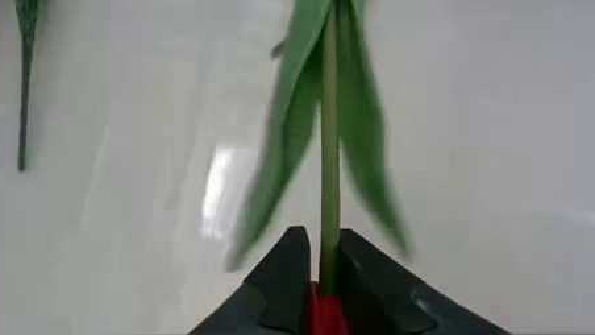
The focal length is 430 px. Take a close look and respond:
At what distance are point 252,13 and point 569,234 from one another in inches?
11.67

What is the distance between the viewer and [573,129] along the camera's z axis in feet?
1.097

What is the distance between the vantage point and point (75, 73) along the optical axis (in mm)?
331

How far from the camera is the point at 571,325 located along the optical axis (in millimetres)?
319

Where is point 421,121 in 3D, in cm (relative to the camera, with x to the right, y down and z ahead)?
(9.5, -3.5, 33.3)

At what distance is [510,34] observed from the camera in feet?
1.121

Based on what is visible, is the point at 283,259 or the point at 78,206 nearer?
the point at 283,259

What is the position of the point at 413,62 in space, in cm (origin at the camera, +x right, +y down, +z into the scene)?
(9.1, -8.1, 33.8)

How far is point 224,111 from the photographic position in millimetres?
331

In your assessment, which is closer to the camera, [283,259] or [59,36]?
[283,259]

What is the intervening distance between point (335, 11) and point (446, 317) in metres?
0.077

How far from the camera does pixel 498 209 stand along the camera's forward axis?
1.073 ft

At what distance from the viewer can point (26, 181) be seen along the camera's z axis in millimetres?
321

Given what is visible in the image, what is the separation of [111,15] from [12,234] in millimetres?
187

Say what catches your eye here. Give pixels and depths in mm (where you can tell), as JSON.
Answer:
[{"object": "stem", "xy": [328, 220]}, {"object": "red tulip", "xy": [328, 330], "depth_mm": 86}]

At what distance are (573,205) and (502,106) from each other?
3.61 inches

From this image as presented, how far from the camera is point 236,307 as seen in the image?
66 mm

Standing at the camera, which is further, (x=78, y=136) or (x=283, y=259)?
(x=78, y=136)
